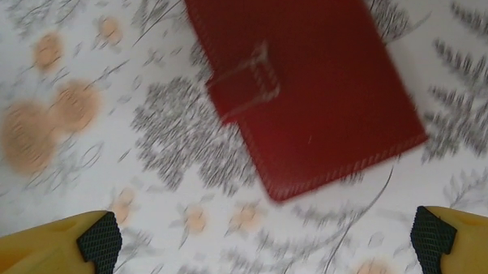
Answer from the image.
[request] Compared with the jaws, is the red card holder at pixel [305, 78] on the left or the right?
[reply] Right.
[request] how far do I still have to push forward to be even with the red card holder at pixel [305, 78]
[reply] 2.2 in.
[request] How big a vertical shift, in the gripper frame, aims the gripper at the red card holder at pixel [305, 78]?
[reply] 1.0 in up.
